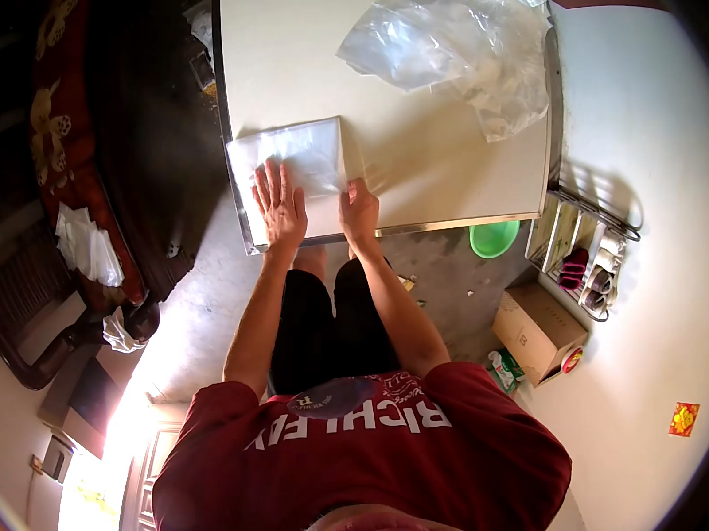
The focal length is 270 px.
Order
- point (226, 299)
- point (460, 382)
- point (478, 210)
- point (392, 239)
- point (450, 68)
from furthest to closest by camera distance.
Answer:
point (226, 299), point (392, 239), point (478, 210), point (450, 68), point (460, 382)

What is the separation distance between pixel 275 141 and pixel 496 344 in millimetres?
1934

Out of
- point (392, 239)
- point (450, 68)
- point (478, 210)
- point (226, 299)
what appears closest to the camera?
point (450, 68)

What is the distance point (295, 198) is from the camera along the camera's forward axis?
1.609ft

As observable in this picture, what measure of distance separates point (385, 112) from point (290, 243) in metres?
0.318

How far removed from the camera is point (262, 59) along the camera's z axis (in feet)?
1.211

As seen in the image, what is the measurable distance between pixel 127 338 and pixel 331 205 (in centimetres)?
83.3

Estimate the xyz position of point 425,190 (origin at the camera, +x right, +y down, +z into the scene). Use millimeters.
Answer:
(160, -164, 574)

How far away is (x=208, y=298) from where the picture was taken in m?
1.271

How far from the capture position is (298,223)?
0.485 meters

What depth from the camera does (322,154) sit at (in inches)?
18.97

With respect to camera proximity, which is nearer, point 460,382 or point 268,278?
point 460,382

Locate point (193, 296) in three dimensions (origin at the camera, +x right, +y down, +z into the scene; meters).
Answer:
(-0.830, 0.168, 1.221)

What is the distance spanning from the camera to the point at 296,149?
1.572ft

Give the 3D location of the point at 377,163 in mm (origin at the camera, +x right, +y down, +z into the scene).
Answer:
(49, -209, 528)

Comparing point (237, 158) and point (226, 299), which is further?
point (226, 299)

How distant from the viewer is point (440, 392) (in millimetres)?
291

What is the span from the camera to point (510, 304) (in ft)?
4.823

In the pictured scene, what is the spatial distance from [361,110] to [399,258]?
3.047 ft

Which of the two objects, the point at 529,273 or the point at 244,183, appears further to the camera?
the point at 529,273

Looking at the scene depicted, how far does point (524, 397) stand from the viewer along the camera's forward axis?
59.42 inches

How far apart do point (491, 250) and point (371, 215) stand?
1081 millimetres

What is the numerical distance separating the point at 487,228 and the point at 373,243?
1044 mm
